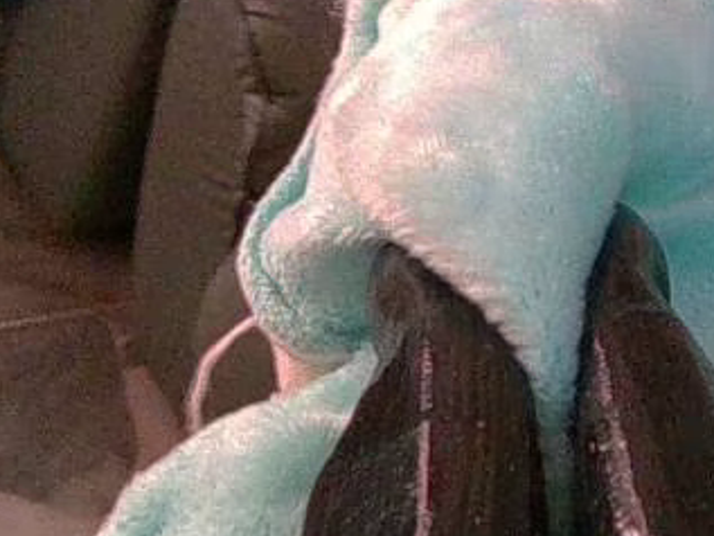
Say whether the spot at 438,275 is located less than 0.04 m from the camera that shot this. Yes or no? no
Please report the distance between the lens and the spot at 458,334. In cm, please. 7.3
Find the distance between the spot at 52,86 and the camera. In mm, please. 944
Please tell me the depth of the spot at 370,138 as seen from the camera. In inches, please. 3.5
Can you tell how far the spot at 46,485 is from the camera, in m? 0.948
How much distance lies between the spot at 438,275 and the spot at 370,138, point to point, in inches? 0.6
